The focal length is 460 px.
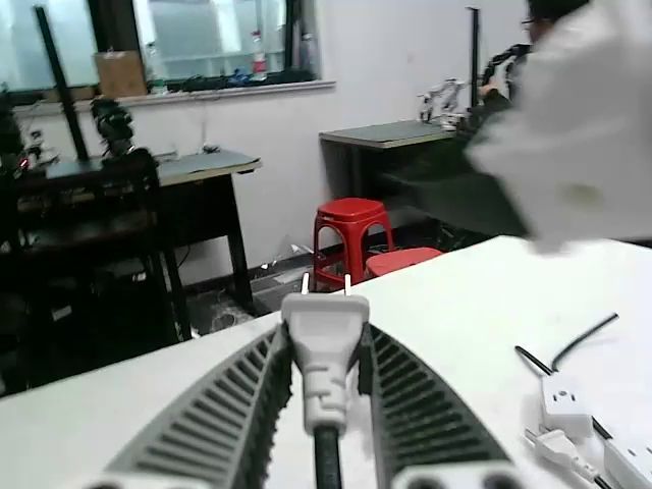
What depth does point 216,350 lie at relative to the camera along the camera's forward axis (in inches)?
19.20

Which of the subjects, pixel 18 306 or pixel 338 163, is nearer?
pixel 18 306

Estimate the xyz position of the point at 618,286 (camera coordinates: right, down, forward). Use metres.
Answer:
(0.336, 0.047, 0.530)

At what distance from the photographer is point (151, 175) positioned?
122.5cm

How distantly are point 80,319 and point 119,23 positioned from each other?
3.912 ft

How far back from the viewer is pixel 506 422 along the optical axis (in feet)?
1.140

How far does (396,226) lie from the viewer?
2.753m

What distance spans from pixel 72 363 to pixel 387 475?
1606 mm

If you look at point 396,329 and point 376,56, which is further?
point 376,56

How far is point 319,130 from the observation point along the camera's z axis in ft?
7.888

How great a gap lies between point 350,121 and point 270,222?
0.696 meters

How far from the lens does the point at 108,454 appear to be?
359mm

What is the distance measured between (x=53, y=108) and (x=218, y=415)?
206.3 cm

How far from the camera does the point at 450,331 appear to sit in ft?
1.570

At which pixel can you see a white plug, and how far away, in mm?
[555,446], 312 mm

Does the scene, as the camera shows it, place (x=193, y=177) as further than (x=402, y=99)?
No

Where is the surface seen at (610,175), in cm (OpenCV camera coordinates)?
(7.6, -1.9, 12.3)

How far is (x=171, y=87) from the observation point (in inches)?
80.17
